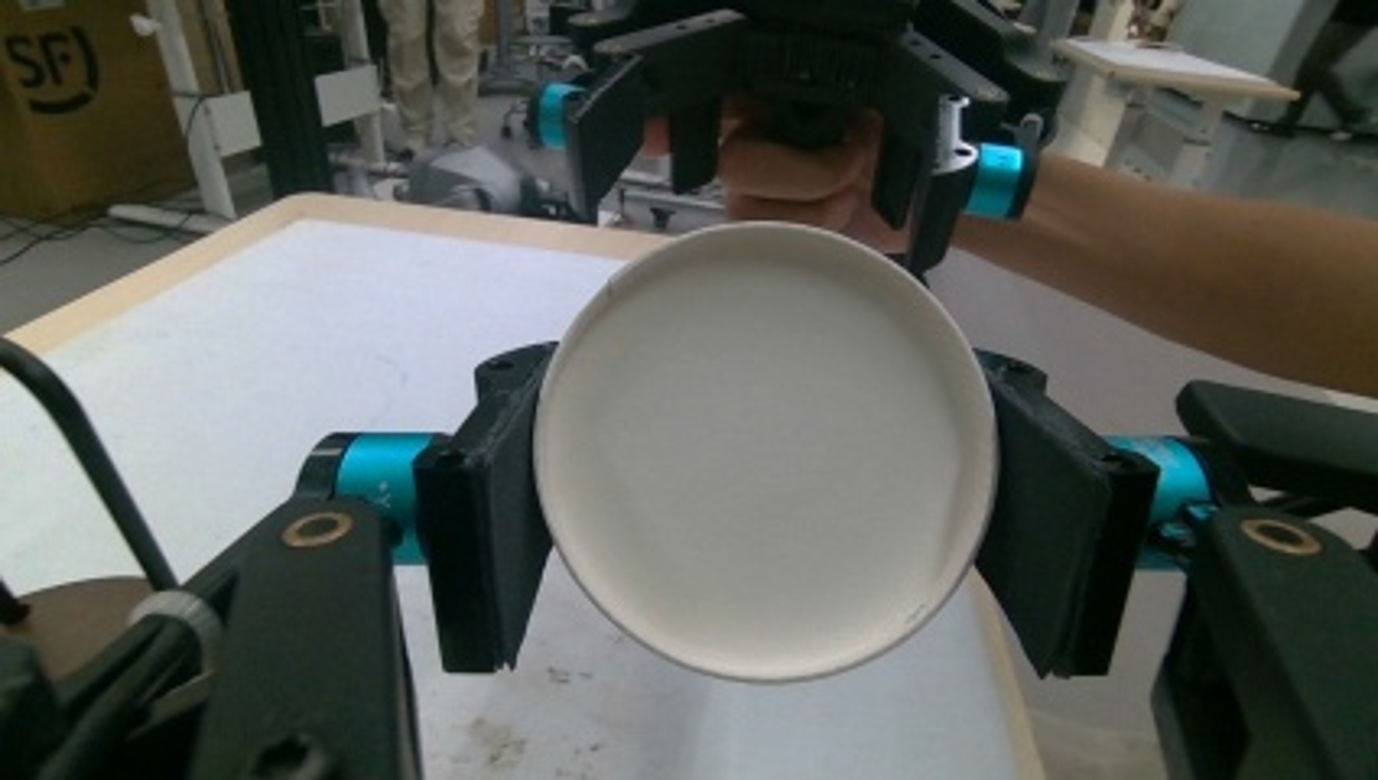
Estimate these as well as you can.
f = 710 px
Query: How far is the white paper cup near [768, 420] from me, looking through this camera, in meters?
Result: 0.084
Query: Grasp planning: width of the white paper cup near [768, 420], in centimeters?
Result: 5.3
